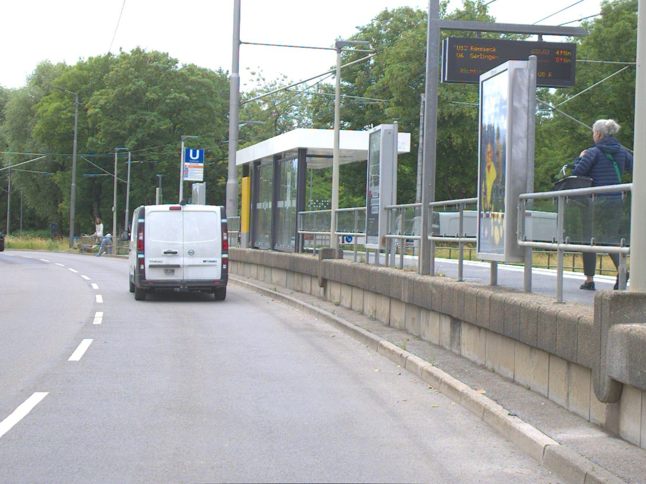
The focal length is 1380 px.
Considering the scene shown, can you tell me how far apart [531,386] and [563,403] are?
106cm

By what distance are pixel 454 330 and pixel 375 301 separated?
6122 millimetres

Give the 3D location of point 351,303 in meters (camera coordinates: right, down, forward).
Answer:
(0.49, 1.06, 24.06)

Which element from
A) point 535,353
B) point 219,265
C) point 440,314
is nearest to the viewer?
point 535,353

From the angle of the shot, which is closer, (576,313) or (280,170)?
(576,313)

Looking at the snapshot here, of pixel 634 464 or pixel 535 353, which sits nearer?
pixel 634 464

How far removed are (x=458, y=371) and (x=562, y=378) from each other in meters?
2.87

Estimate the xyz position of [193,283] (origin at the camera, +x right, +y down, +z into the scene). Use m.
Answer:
(-2.52, 0.80, 26.82)

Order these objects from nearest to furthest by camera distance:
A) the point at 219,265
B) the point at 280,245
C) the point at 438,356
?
the point at 438,356, the point at 219,265, the point at 280,245

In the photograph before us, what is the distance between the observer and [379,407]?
11.9m

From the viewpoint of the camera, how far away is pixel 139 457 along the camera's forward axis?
9069 millimetres

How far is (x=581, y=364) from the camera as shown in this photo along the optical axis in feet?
32.4

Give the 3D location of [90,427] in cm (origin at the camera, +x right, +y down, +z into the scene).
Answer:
(-175, 139, 1042)

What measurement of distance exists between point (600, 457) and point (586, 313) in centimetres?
233

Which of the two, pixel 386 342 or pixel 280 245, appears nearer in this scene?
pixel 386 342

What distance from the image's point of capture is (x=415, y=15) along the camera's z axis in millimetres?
77018

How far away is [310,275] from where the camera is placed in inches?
1149

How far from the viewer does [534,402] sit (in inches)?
439

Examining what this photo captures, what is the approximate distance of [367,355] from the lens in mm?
16765

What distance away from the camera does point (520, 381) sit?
12269 millimetres

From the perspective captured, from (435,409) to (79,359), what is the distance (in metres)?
5.30

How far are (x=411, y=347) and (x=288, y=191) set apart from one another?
1787 centimetres

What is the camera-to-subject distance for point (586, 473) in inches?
316
